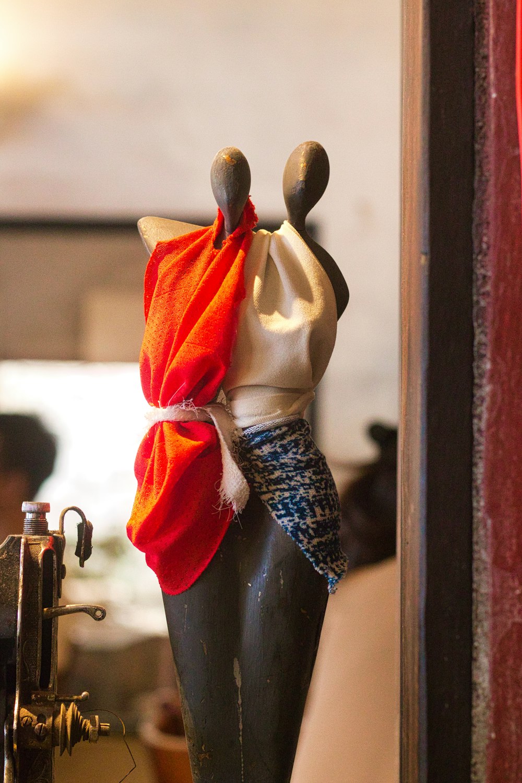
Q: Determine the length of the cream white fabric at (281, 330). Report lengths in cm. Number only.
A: 10.3
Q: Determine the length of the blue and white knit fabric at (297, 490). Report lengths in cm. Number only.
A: 9.0
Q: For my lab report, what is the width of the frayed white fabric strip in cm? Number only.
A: 1.2
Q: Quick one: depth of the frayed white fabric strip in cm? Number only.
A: 57.8
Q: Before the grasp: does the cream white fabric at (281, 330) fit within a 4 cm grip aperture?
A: no
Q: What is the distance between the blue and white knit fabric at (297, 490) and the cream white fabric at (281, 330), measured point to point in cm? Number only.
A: 8.5
